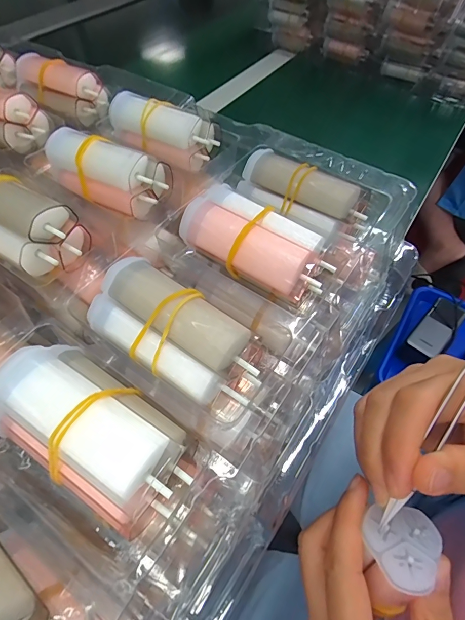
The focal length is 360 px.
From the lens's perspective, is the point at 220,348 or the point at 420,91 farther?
the point at 420,91

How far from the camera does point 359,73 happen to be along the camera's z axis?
21.04 inches

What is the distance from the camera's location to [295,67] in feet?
1.89

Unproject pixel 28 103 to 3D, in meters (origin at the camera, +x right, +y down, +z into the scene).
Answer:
(-0.128, -0.130, 0.224)

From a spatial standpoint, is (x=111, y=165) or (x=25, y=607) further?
(x=111, y=165)

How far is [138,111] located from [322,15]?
48.2 cm

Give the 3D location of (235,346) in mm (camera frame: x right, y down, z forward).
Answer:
(1, 13, 125)

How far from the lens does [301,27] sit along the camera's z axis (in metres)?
0.56

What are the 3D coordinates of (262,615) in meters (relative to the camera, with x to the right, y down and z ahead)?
(0.027, 0.277, 0.324)

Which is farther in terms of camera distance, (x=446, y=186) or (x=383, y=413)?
(x=446, y=186)

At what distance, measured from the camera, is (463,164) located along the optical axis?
0.95 m

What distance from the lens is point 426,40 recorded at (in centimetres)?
47.5

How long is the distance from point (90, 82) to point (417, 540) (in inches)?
12.99

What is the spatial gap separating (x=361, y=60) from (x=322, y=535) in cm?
62.9

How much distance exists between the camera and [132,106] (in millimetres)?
219

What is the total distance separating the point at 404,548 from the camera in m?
0.16

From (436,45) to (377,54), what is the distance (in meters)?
0.08

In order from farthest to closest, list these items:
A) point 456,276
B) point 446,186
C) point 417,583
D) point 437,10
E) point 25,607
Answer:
point 456,276
point 446,186
point 437,10
point 417,583
point 25,607

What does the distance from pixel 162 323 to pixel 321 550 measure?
0.15 meters

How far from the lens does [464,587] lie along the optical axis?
249 millimetres

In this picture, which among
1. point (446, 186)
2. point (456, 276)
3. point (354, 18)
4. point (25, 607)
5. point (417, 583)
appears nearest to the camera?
point (25, 607)

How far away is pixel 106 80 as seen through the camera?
0.28m
